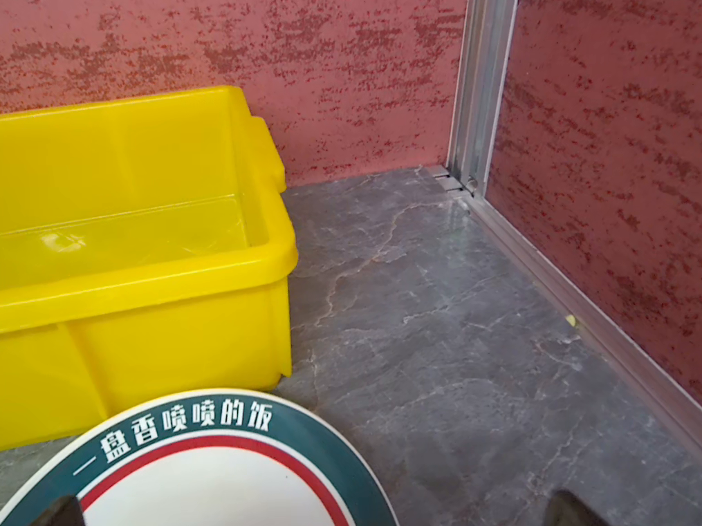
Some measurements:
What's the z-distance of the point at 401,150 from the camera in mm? 516 millimetres
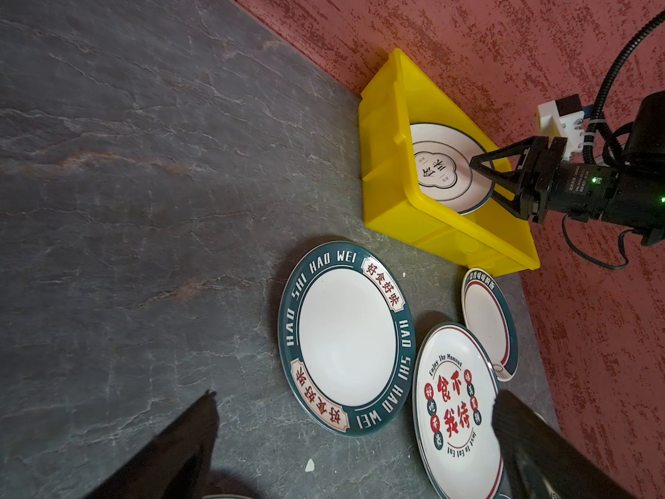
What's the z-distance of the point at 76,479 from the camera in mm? 169 millimetres
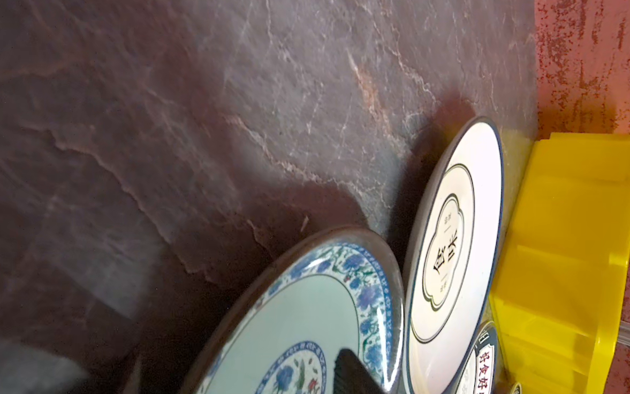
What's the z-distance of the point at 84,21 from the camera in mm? 67 millimetres
